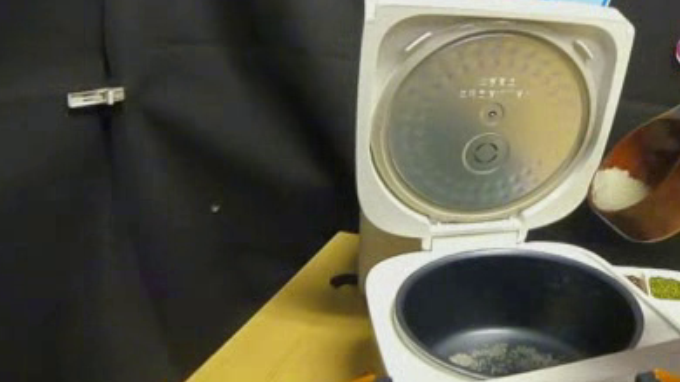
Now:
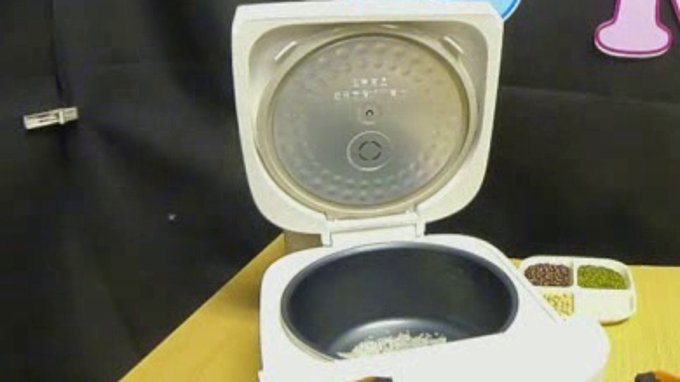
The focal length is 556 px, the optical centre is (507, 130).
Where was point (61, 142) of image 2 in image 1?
[105, 123]
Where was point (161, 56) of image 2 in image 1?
[220, 41]
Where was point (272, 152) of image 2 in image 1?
[386, 149]
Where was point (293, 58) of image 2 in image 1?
[425, 50]
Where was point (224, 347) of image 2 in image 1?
[294, 353]
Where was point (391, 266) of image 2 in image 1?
[499, 273]
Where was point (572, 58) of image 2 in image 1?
[654, 70]
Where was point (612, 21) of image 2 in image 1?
out of view
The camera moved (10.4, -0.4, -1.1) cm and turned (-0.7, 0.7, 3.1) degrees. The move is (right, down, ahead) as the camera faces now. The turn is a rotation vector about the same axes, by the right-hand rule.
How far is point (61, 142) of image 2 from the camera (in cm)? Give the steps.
Match in image 1: (105, 123)
Lens distortion: too large to triangulate
Depth ≈ 73.1 cm
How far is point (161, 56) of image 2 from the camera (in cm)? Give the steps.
Match in image 1: (220, 41)
Lens distortion: too large to triangulate
Depth ≈ 79.2 cm
